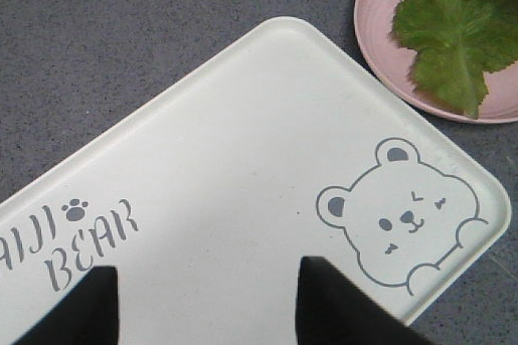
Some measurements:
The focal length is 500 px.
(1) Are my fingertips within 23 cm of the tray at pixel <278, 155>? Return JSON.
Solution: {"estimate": false}
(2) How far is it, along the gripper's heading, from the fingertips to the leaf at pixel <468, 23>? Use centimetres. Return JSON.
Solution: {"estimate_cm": 36.1}
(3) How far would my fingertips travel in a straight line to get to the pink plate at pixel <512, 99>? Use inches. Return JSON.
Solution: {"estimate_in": 16.4}
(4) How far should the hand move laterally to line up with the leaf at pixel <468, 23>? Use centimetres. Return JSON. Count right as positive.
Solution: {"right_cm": 24.3}
